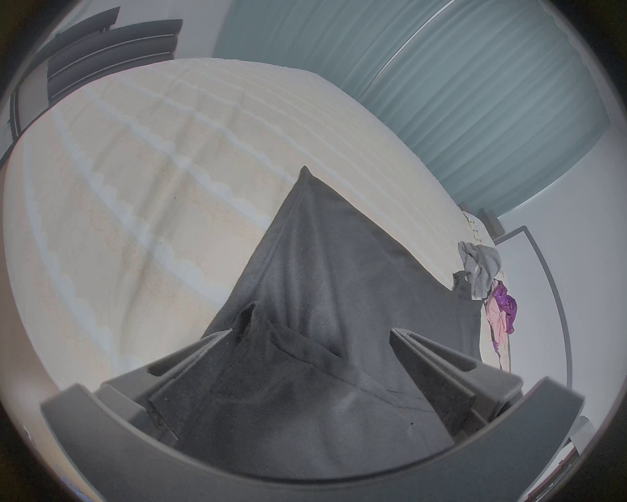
How far apart are point (356, 393) and point (276, 134) in real space, point to point in centimetres? Round it. Tell me briefly. Answer: Somewhere around 33 centimetres.
What's the depth to point (425, 359) in centimetres? Round it. Tell me briefly. Answer: Its depth is about 6 centimetres.
distance camera point (276, 134)
Answer in centimetres. Round it. Tell me briefly. Answer: The camera is 22 centimetres from point (276, 134).
Depth reading at point (271, 100) in centimetres? Round it. Tell me briefly. Answer: 27 centimetres.
camera to point (223, 228) distance pls
Answer in centimetres. Round it. Tell me briefly. Answer: Estimated at 13 centimetres.
Give an estimate of the distance between point (271, 100) and point (231, 294). Answer in centimetres. Round it. Tell me briefly. Answer: My estimate is 38 centimetres.
For this image, determine the depth of point (317, 110). Answer in centimetres. Round it. Tell me briefly. Answer: About 36 centimetres.
